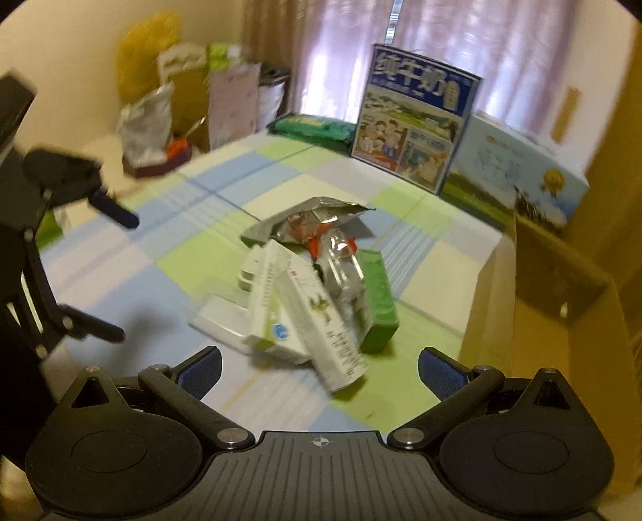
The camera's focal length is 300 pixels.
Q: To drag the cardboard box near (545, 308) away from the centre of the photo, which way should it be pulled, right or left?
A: Right.
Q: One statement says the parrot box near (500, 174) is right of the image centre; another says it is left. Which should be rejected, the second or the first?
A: The second.
